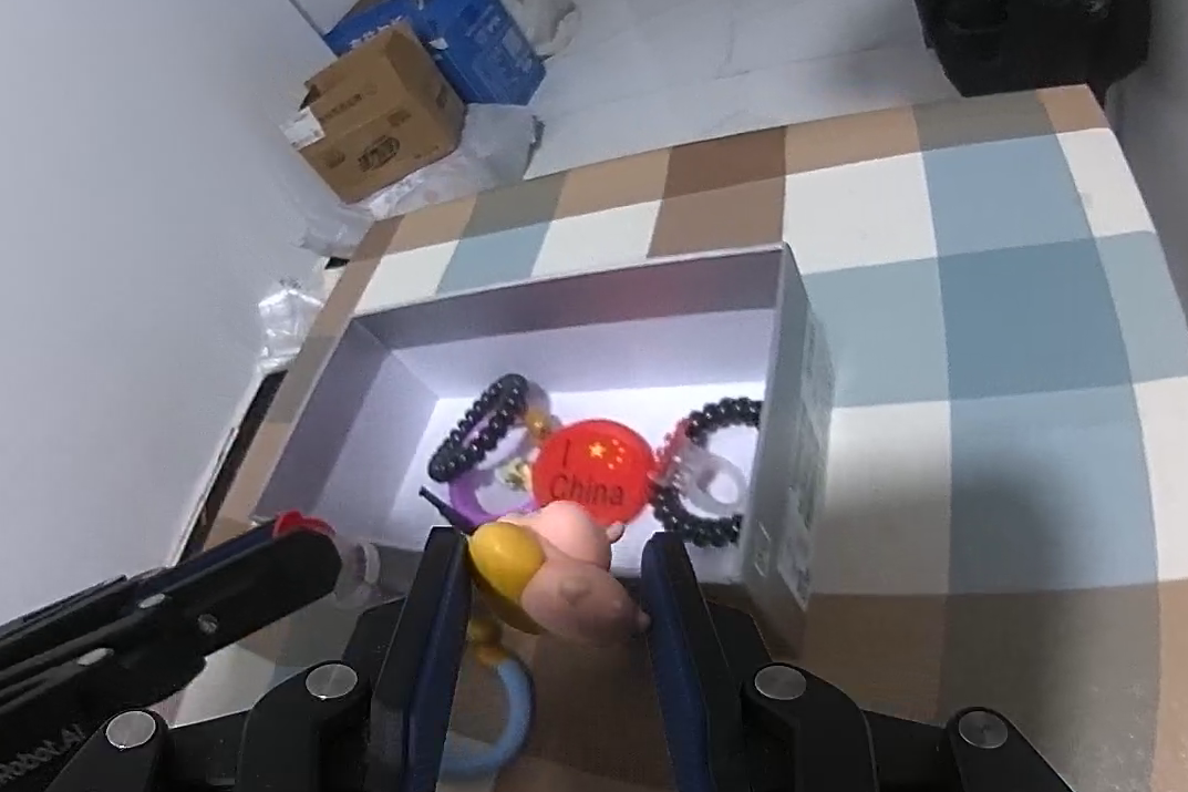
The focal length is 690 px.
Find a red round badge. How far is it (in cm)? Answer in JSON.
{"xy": [598, 465], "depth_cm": 23.1}
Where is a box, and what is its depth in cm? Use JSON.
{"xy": [376, 115], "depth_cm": 109.7}
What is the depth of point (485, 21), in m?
1.28
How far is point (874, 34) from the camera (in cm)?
99.8
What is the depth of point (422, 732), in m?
0.07
